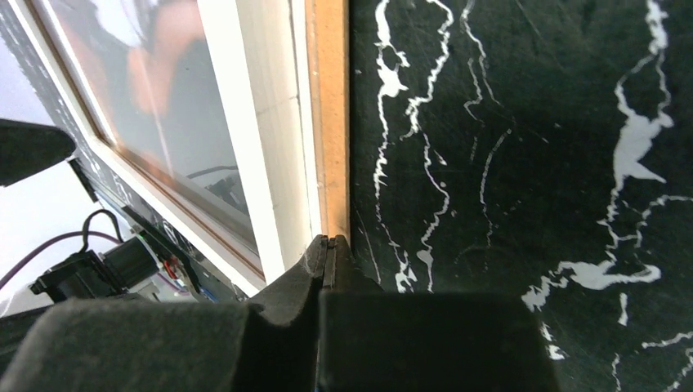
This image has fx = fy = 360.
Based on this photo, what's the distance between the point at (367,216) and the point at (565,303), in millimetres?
78 millimetres
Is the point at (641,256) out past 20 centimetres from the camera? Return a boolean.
false
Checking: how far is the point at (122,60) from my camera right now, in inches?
9.3 inches
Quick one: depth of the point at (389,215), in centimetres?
14.3 centimetres
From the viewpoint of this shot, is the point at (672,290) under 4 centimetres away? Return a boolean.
false
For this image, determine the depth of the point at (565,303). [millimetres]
109 millimetres
